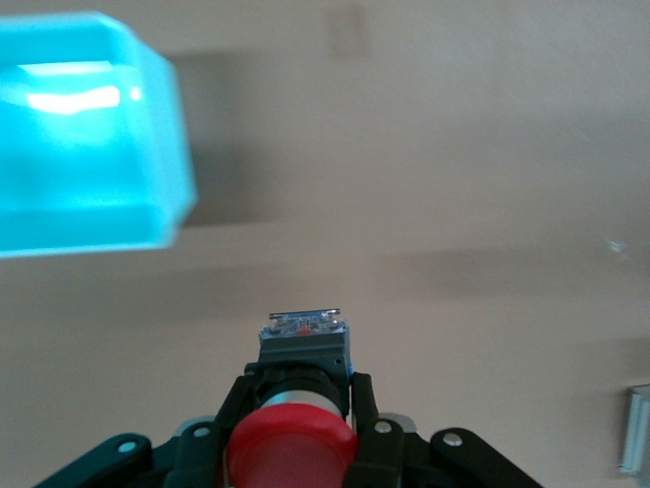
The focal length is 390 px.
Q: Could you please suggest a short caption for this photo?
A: Gripper's view of a plain surface
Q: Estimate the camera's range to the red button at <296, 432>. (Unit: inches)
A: 4.3 inches
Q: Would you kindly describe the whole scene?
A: A black gripper with a rounded red part reaches in from the bottom edge, over a plain greyish-beige surface. A glossy bright blue container is at the upper left, and a pale object is partly visible at the right edge. Soft shadows fall across the surface.
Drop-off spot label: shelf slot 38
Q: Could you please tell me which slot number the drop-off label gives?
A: Slot 38
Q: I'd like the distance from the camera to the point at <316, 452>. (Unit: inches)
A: 4.3 inches
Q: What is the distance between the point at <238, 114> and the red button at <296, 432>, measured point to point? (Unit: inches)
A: 8.2 inches
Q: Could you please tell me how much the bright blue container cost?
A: The photo can't show its price.
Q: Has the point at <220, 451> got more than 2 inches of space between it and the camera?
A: Yes
